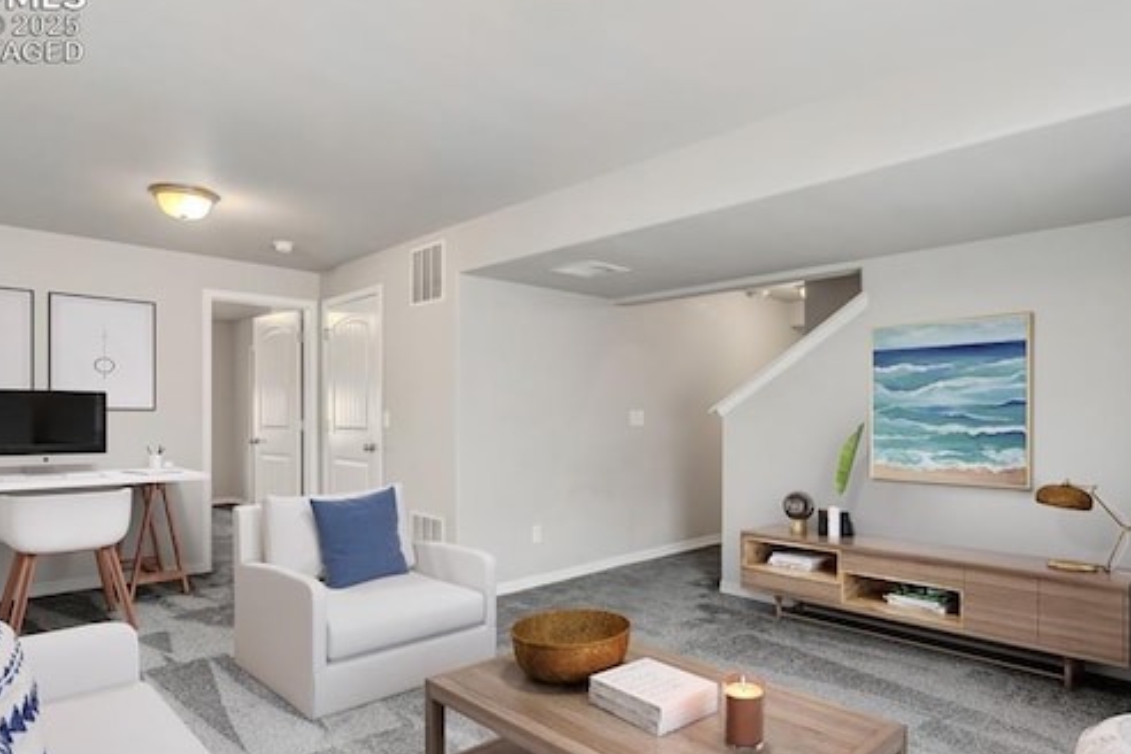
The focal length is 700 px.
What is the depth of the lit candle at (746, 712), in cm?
164.9
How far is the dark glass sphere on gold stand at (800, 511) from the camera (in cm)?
407.8
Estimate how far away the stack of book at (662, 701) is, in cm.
185.0
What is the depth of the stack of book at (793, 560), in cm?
399.4
